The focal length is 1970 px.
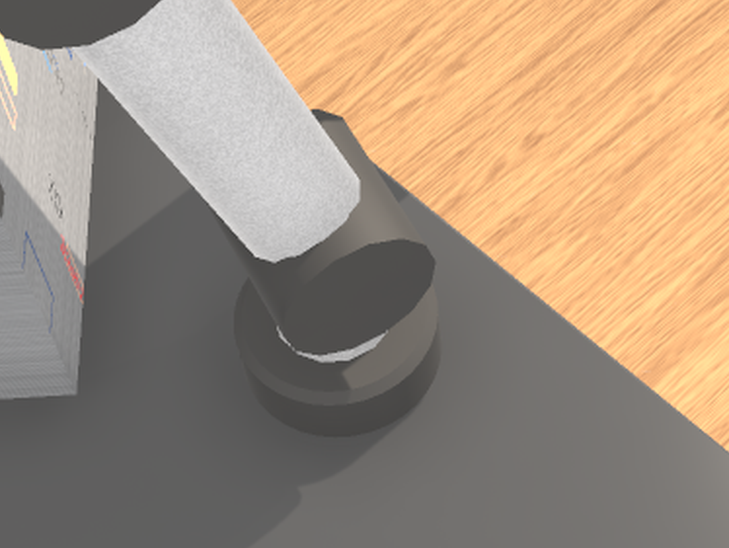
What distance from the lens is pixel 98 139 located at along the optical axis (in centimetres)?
91.2

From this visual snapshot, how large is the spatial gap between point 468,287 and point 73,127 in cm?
18.8

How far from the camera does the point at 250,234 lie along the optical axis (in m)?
0.710

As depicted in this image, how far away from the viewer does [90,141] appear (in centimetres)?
90.3

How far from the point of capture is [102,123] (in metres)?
0.917

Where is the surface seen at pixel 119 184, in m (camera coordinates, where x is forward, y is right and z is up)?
(0.897, -0.112, 0.041)

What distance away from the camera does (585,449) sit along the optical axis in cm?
80.3

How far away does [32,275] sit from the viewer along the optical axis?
77.0 cm

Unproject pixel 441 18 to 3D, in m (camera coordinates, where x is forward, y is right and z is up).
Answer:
(2.089, 0.082, 0.271)

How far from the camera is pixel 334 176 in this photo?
709mm

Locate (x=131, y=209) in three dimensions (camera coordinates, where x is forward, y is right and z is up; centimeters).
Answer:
(88.9, -10.6, 2.9)

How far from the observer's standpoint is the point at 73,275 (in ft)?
2.775

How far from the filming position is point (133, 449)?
82.1 cm
